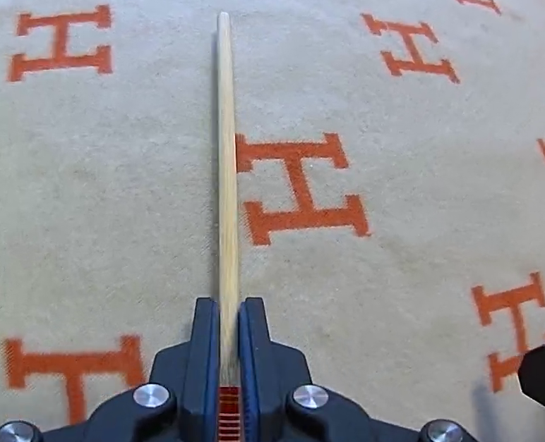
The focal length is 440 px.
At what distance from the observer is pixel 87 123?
0.153 metres

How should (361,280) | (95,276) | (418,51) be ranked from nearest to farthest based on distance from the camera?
1. (95,276)
2. (361,280)
3. (418,51)

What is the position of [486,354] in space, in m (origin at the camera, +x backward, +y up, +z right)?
(-0.158, -0.054, 0.089)

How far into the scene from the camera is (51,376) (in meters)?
0.118

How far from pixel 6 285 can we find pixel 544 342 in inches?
8.73

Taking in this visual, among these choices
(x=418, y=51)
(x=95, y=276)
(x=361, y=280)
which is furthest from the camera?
(x=418, y=51)

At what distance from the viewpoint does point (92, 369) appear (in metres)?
0.123

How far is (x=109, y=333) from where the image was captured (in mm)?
128

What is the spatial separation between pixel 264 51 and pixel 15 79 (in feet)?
0.364

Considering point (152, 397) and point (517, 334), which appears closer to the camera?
point (152, 397)

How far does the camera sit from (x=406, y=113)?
193mm

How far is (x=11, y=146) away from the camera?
0.465ft

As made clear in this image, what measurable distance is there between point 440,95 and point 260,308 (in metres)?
0.152

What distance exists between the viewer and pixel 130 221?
14.3 cm

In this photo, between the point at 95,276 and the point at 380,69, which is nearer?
the point at 95,276

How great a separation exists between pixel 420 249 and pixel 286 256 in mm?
56

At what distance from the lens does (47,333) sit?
4.83 inches

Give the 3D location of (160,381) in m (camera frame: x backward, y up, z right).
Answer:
(-0.088, -0.035, -0.023)

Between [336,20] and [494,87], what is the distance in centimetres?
10.1

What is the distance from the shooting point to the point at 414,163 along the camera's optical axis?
182 millimetres

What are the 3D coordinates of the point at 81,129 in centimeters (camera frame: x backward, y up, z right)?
(-15.1, 3.5, -7.2)

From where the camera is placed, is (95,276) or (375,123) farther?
(375,123)

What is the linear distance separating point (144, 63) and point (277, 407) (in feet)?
0.479
